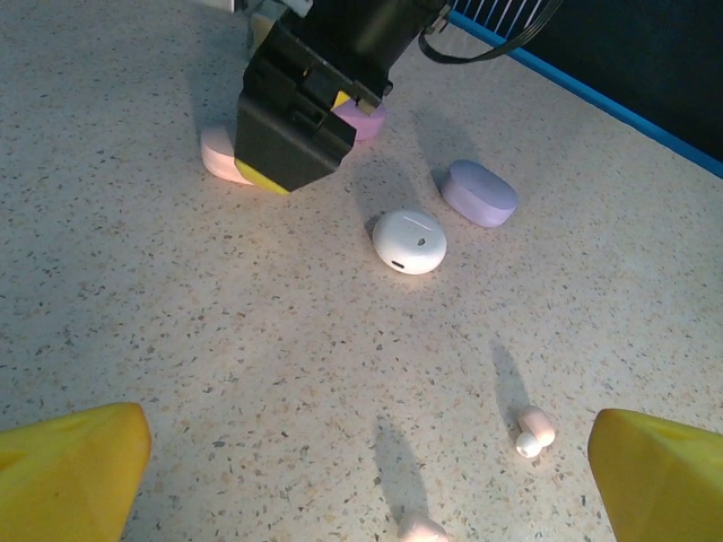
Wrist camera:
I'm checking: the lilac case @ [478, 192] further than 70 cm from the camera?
Nope.
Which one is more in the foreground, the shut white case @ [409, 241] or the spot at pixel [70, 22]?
The shut white case @ [409, 241].
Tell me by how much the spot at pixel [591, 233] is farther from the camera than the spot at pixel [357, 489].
Roughly 17.4 cm.
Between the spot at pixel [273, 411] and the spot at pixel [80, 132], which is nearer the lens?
The spot at pixel [273, 411].
